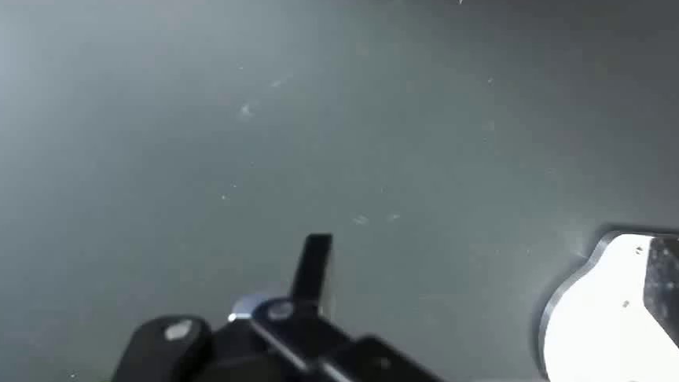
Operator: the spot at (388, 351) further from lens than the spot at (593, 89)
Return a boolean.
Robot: False
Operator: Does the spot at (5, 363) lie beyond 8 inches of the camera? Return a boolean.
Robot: True
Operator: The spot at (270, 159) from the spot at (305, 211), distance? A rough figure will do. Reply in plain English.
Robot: distance from the spot at (270, 159) to the spot at (305, 211) is roughly 2 inches
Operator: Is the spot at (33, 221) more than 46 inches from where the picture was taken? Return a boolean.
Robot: False
